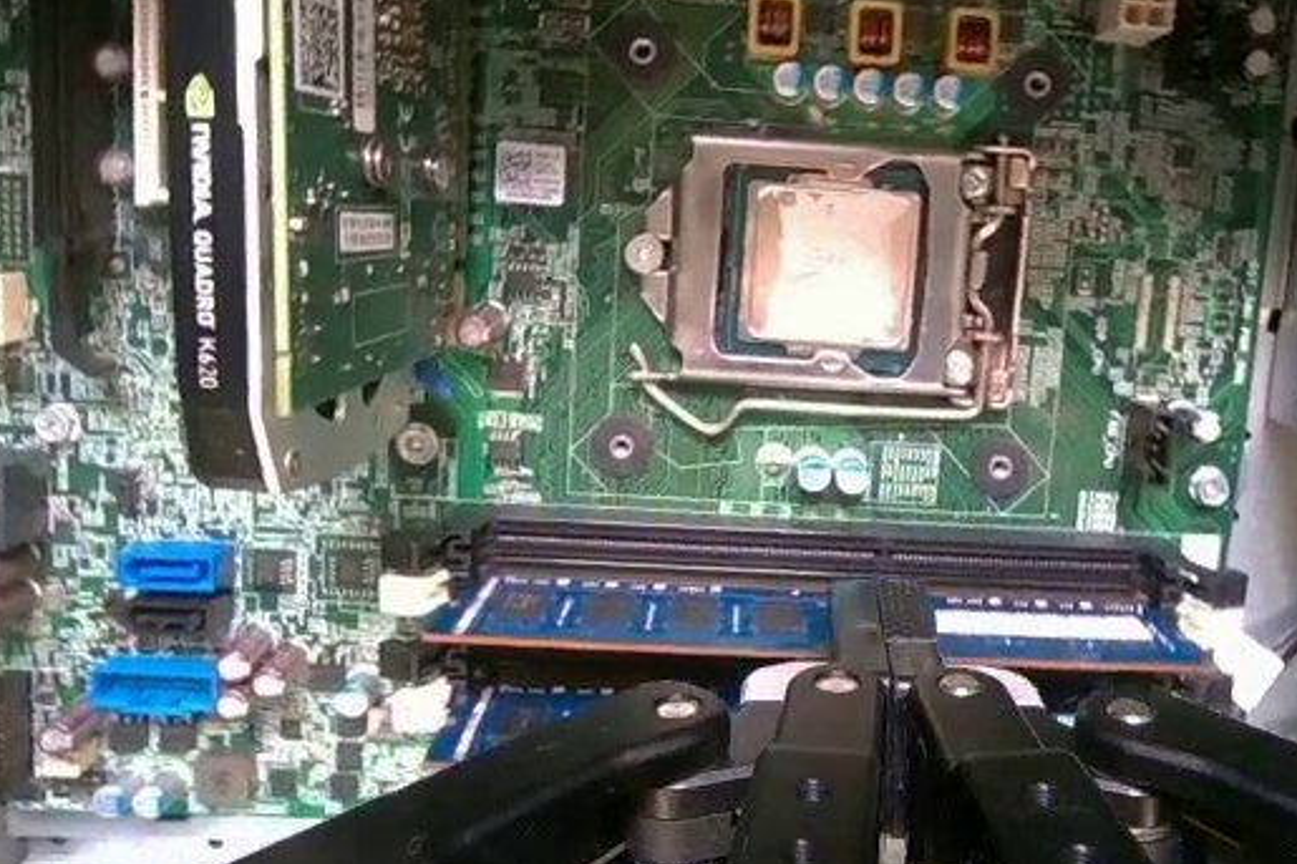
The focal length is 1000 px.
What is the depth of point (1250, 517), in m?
0.215
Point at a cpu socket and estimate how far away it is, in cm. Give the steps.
Location: (799, 265)
Endpoints: (629, 271), (1022, 288)
Size in pixels = sqrt((1022 - 629)**2 + (288 - 271)**2) = 393 px
Real size ~ 7.6 cm
Depth = focal length * real size / size in pixels = 1000 * 7.6 / 393 = 19.3 cm
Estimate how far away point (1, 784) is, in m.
0.195
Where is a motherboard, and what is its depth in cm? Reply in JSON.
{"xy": [741, 132], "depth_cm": 18.7}
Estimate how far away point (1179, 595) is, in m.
0.192
